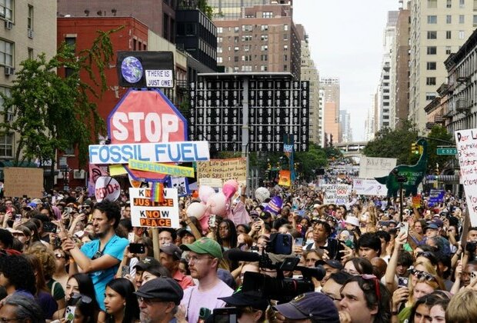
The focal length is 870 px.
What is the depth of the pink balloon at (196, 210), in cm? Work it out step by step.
Opposite edges: (185, 211), (206, 211)
Physical span ≈ 34.1 cm
Span in the image = 206 − 185 = 21 px
Depth = focal length × physical span / span in the image = 870 × 34.1 / 21 = 1412.7 cm
